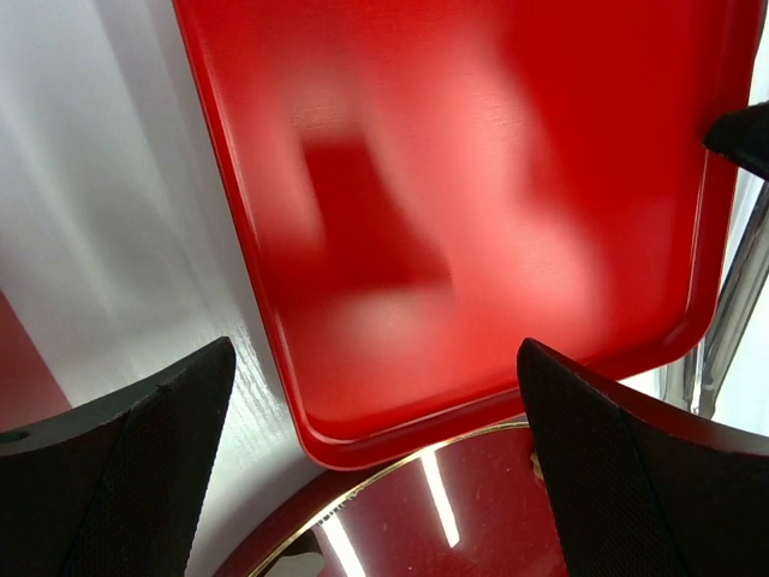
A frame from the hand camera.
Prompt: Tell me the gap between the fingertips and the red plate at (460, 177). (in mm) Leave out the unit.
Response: 67

